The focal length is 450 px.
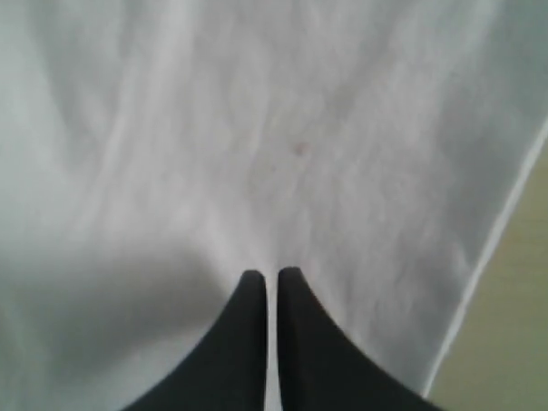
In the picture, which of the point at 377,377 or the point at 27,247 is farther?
the point at 27,247

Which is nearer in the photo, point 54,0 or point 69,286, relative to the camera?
point 54,0

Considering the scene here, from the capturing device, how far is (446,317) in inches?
5.45

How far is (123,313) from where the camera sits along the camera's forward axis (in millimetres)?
158

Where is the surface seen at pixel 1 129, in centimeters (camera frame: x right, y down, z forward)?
(-8.9, -2.5, 14.5)

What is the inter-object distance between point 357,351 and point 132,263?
9.5 centimetres

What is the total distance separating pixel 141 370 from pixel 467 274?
0.377 feet

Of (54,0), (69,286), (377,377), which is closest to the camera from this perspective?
(377,377)

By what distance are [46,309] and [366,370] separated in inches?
5.28

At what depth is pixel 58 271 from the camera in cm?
15.9

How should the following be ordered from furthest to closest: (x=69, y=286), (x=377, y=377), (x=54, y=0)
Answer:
(x=69, y=286)
(x=54, y=0)
(x=377, y=377)

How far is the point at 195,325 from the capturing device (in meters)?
0.154

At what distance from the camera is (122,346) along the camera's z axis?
0.532 ft

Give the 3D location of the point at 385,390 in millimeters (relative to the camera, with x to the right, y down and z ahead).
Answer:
(16, 27, 68)

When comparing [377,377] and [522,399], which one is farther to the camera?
[522,399]

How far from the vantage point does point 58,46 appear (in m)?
0.134

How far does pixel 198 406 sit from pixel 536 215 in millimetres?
106

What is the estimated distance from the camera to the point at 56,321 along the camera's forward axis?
166 mm

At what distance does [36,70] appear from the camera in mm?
138

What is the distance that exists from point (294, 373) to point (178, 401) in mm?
19

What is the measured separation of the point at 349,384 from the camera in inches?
2.74

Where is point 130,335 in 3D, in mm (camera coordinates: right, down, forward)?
(-50, 45, 160)
